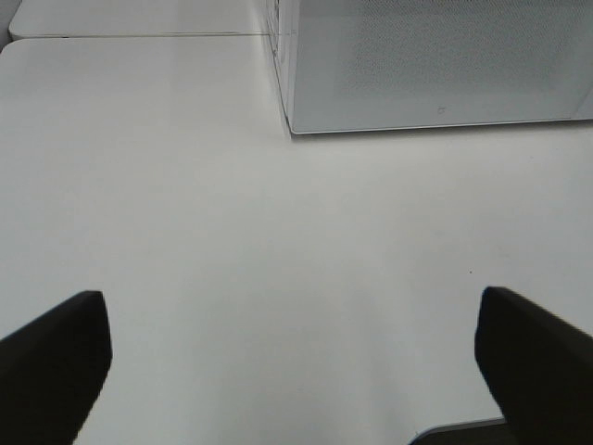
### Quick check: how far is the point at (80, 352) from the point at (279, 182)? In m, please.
0.377

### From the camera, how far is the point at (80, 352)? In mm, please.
105

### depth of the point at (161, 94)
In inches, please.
22.3

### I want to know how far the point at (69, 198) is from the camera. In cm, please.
44.4

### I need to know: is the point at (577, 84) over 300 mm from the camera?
yes

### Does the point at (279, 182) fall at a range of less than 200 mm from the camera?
no

